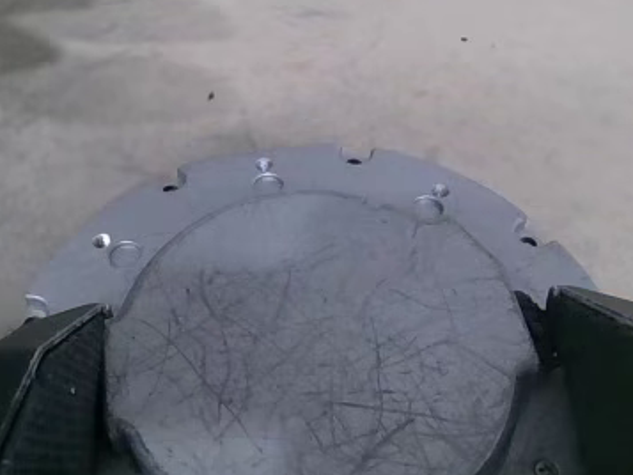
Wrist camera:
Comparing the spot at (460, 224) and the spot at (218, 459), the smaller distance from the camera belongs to the spot at (218, 459).
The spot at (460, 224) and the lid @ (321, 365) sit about 39 millimeters from each other.
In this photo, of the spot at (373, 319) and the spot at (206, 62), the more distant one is the spot at (206, 62).
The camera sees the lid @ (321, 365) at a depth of 92 millimeters.
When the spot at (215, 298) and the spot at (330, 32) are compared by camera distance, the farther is the spot at (330, 32).
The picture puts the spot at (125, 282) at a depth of 107 millimeters.
